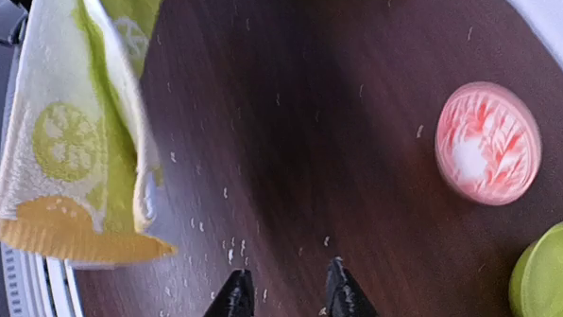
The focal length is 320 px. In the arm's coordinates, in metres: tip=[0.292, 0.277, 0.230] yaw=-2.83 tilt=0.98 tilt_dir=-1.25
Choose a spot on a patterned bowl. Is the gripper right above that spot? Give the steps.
Patterned bowl: at (486, 132)
Where the gripper would land: (295, 290)
Gap right in the image ≈ 0.210 m
Gap up in the image ≈ 0.135 m
Image right, in the arm's axes = (cos(yaw), sin(yaw)) = (cos(-2.83), sin(-2.83)) = (-0.952, -0.307)
Image up, in the arm's axes = (-sin(yaw), cos(yaw)) = (0.307, -0.952)
Move = gap right · image right + gap up · image up = 0.210 · (-0.952, -0.307) + 0.135 · (0.307, -0.952) = (-0.158, -0.193) m
Goal = tip + move = (0.292, 0.277) + (-0.158, -0.193) = (0.134, 0.084) m
Length of the move = √((-0.158)² + (-0.193)²) = 0.249 m
Lined up (within 0.02 m)? 0.249 ≥ 0.02, so no
